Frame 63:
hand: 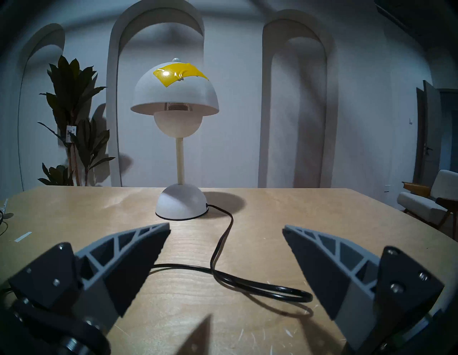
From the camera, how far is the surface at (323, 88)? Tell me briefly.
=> 6.3ft from the camera.
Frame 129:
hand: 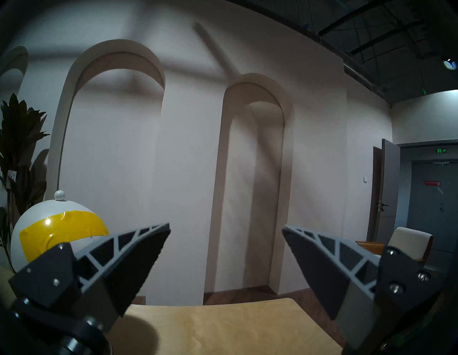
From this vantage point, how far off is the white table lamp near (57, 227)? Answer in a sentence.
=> It's about 0.7ft away.
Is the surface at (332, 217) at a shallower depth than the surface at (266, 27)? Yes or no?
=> no
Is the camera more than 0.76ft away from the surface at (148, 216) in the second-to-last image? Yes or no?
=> yes
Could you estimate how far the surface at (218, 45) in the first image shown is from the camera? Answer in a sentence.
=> The depth is 4.9ft.
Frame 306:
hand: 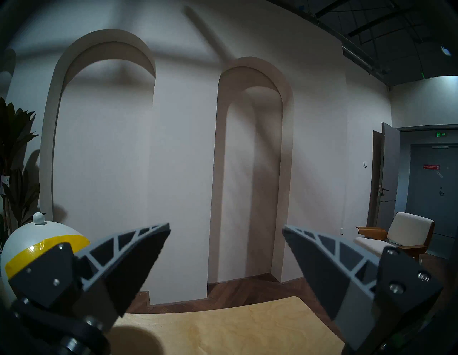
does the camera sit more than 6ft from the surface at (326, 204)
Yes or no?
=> yes
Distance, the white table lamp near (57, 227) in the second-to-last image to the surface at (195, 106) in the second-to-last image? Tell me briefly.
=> Straight line: 5.3ft.
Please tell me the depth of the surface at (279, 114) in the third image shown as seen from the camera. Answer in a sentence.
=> The surface at (279, 114) in the third image shown sits about 6.8ft away.
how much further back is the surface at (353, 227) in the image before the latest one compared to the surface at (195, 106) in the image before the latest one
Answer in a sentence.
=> The surface at (353, 227) in the image before the latest one sits 2.8ft further back.
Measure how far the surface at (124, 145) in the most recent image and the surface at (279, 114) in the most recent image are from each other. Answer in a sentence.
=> My estimate is 5.7ft.
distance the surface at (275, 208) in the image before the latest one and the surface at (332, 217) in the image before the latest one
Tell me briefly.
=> Roughly 2.7ft.
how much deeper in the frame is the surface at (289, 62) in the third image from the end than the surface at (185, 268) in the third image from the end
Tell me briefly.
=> 5.1ft more distance.
